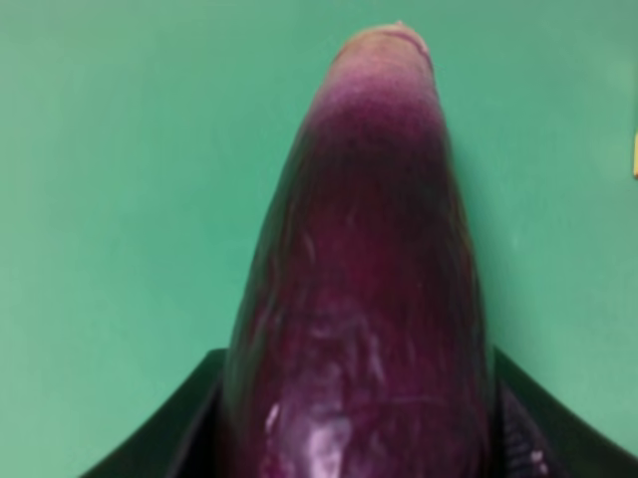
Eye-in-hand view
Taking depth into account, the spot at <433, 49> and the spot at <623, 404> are 0.146 m apart.
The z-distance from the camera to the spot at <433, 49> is 0.242 m.
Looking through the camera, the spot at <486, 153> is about 0.226 m away.
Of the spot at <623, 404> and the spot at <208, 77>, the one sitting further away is the spot at <208, 77>.
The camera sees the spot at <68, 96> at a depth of 0.227 m.
